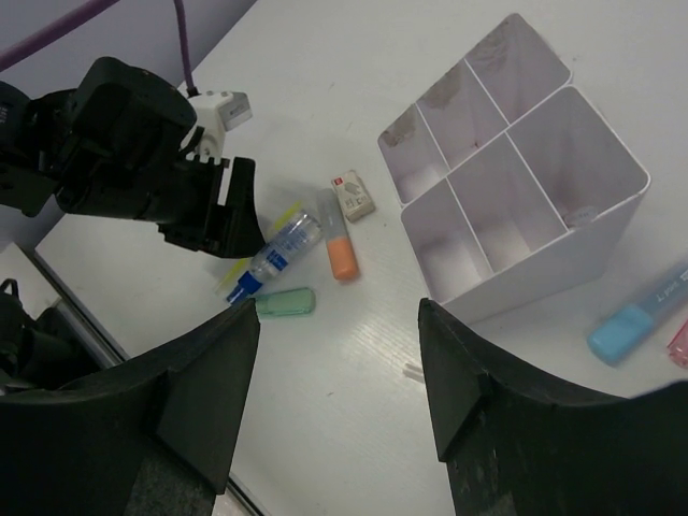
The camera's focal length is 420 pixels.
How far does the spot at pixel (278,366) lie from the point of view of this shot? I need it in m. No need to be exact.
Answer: 0.41 meters
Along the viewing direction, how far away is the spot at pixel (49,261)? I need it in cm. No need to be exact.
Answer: 62 centimeters
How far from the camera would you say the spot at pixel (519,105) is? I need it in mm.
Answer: 391 millimeters
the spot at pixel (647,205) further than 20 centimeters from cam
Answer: Yep
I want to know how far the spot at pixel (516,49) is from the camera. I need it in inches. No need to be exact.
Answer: 14 inches
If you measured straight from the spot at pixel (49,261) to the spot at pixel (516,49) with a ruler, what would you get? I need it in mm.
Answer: 672 millimeters
